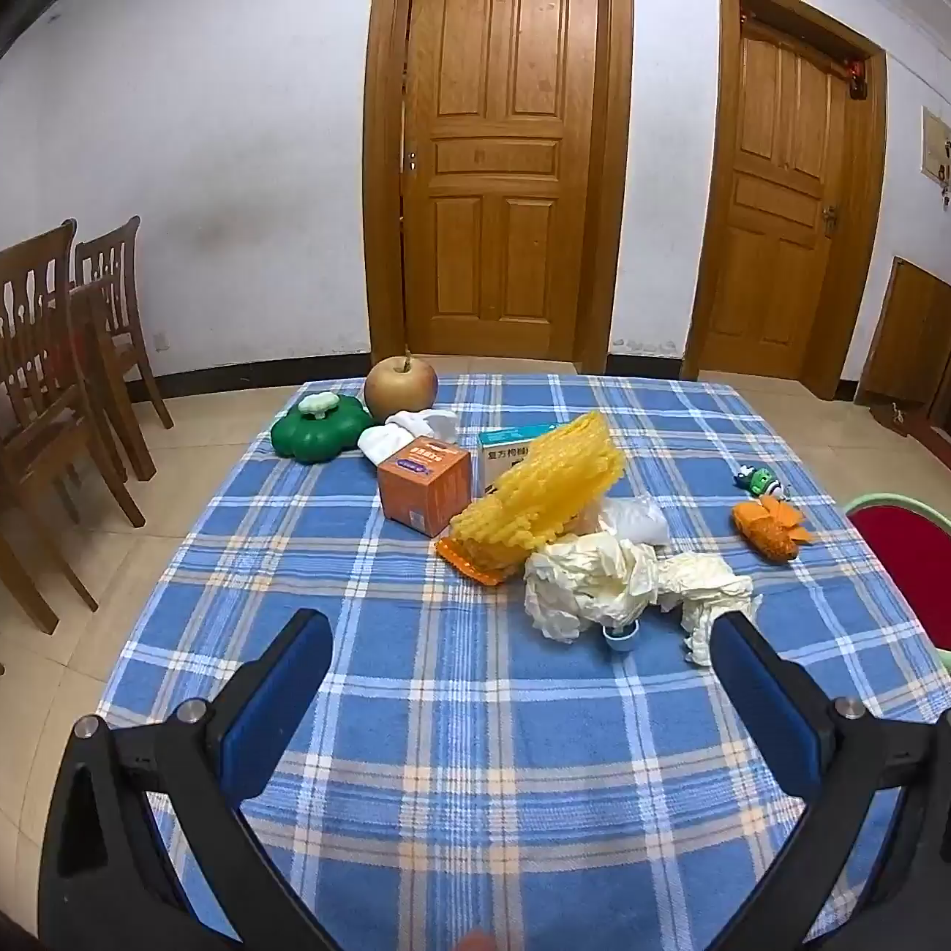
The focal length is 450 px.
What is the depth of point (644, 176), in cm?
136.6
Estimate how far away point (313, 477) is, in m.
0.343
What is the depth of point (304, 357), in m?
1.718
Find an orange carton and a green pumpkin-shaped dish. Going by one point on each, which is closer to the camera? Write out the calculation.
Orange carton: at (426, 483), depth ≈ 27.1 cm
Green pumpkin-shaped dish: at (324, 424), depth ≈ 36.5 cm
Comparison: 27.1 < 36.5
Closer: orange carton
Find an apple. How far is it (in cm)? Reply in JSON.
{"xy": [397, 384], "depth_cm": 38.0}
